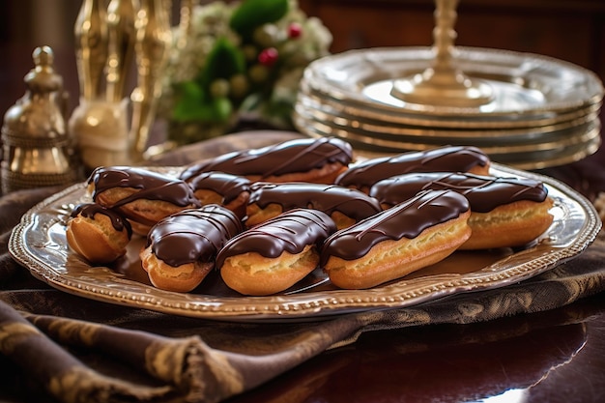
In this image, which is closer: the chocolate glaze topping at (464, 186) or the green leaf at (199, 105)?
chocolate glaze topping
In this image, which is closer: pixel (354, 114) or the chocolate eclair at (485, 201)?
chocolate eclair at (485, 201)
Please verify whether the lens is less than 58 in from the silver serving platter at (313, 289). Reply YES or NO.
YES
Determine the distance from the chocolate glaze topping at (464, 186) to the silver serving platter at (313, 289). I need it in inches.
5.9
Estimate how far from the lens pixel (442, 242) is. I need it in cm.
94.8
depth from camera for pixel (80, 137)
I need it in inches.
48.7
